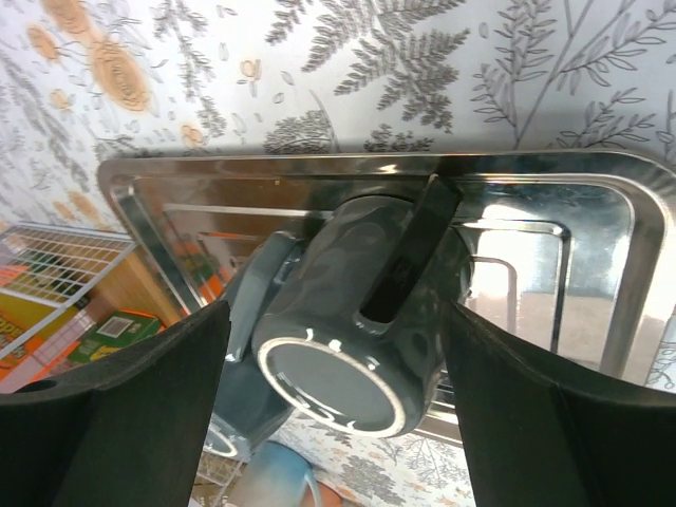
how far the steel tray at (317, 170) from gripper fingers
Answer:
Around 8.4 centimeters
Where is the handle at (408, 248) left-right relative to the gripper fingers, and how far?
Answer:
2.7 centimeters right
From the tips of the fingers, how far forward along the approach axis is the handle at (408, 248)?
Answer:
Around 2.0 centimeters
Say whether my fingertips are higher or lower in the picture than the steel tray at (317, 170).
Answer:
Lower
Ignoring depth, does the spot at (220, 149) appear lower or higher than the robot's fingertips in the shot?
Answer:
Higher
